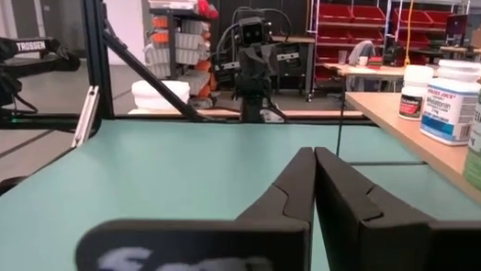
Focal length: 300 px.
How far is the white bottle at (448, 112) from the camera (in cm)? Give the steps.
Real size ≈ 8.4 cm
Edge pixels: (441, 142), (461, 61)
Size in pixels = sqrt((461 - 441)^2 + (142 - 61)^2) = 83 px
Distance from the camera = focal length * real size / size in pixels = 300 * 8.4 / 83 = 30.4 cm
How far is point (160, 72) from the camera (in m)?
2.591
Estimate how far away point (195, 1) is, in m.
2.662
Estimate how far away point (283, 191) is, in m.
0.070
